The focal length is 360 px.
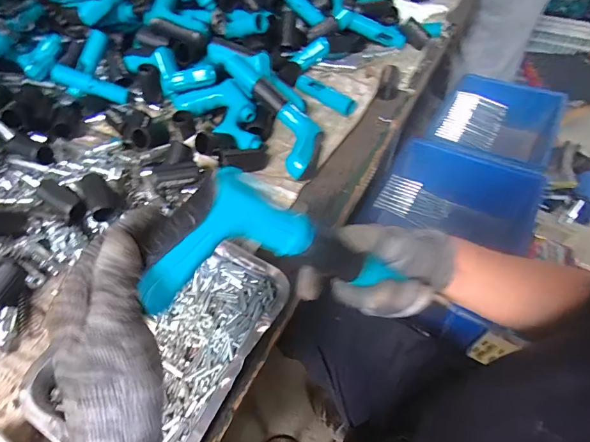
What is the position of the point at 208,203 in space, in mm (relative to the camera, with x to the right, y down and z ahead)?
(-55, -11, 222)

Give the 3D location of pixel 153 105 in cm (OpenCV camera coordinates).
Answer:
(-25.7, -20.7, 63.7)

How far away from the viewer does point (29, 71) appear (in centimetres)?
62.0

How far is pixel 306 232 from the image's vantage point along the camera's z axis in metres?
0.261

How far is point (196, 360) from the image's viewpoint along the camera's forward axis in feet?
1.215

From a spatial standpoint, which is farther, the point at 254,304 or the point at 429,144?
the point at 429,144

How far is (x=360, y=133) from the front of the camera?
61.0 cm

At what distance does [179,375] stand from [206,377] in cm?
3.0

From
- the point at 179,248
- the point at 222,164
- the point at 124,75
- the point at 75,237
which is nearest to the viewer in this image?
the point at 179,248

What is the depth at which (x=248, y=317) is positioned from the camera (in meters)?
0.392

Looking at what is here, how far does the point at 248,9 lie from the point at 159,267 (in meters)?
0.648

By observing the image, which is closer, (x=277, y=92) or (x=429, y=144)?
(x=277, y=92)

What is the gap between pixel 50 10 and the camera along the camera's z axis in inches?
24.44

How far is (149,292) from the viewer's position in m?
0.206

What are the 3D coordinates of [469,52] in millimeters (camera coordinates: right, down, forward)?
(533, -518, 1174)

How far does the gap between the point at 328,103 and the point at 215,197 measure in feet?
1.585

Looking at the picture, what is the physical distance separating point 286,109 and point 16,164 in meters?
0.435

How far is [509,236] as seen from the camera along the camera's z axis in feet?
2.987

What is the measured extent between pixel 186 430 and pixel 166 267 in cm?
20.9

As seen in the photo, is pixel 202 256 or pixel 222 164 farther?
pixel 222 164

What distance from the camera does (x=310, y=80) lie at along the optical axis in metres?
0.663

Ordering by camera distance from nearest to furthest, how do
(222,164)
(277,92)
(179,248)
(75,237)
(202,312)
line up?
(179,248) → (202,312) → (75,237) → (222,164) → (277,92)

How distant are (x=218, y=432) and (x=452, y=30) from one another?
877 mm
